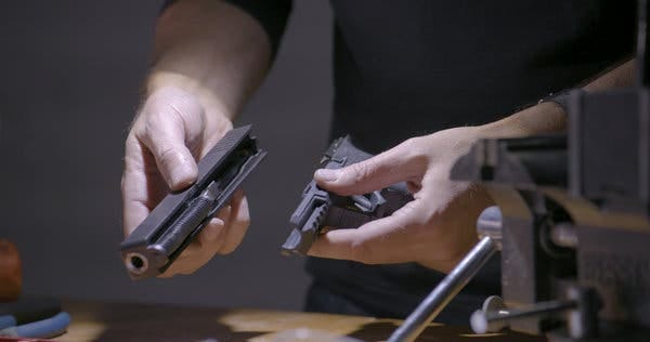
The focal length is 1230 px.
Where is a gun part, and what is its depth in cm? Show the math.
Location: (191, 206)
Opposite edges: (129, 274), (254, 137)
Size in pixels = √((254 − 129)² + (274 − 137)²) = 185 px
Real size ≈ 15.2 cm
Distance from the camera = focal length × real size ÷ size in pixels = 1230 × 15.2 ÷ 185 = 101.1 cm
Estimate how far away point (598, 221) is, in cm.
76.0
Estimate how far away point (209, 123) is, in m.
1.213
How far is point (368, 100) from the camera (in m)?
1.266
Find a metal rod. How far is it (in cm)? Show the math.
Location: (510, 315)
Opposite edges: (471, 324), (576, 303)
Size in pixels = √((576 − 471)² + (324 − 303)²) = 107 px
Real size ≈ 6.9 cm
Distance from the camera = focal length × real size ÷ size in pixels = 1230 × 6.9 ÷ 107 = 79.3 cm
